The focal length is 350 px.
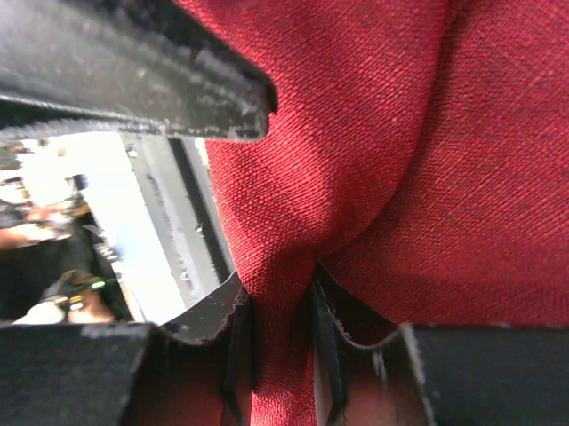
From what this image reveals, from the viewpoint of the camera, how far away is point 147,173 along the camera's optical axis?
30.4cm

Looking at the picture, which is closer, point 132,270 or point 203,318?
point 203,318

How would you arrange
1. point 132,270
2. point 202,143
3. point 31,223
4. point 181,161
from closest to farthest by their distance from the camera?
point 202,143
point 181,161
point 132,270
point 31,223

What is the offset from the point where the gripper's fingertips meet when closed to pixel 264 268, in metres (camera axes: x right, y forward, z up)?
(-0.005, -0.049, 0.005)

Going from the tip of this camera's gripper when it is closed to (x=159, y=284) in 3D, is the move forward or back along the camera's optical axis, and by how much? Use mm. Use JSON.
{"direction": "forward", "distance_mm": 276}

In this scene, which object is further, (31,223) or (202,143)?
(31,223)

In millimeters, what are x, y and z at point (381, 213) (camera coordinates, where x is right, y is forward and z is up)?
(28, 105, 1)

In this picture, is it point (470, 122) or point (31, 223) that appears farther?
point (31, 223)

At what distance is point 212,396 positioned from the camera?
0.06 metres

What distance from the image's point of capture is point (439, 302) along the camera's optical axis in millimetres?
104

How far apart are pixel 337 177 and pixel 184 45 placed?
0.180 ft

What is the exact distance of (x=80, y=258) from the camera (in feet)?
3.18

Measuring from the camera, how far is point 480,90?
7.6 centimetres

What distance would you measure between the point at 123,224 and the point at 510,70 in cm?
50.1

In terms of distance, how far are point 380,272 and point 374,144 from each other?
45 mm

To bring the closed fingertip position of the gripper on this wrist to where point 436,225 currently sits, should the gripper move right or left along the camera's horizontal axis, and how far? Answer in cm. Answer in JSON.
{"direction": "right", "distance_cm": 4.2}

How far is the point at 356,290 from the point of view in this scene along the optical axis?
12.1 centimetres

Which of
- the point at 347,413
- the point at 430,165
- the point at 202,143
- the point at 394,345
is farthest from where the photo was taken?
the point at 202,143

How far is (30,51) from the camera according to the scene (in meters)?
0.04

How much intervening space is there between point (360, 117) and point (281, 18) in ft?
0.10

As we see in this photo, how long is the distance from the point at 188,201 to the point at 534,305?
8.42 inches

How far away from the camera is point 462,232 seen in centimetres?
9.1

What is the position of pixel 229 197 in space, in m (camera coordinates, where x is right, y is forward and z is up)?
(-0.016, 0.096, 0.005)

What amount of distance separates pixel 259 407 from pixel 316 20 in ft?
0.38

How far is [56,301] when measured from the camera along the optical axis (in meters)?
0.91

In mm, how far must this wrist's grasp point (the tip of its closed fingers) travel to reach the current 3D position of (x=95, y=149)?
407

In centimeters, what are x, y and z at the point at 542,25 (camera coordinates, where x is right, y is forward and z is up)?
(4.8, 6.5, 3.6)
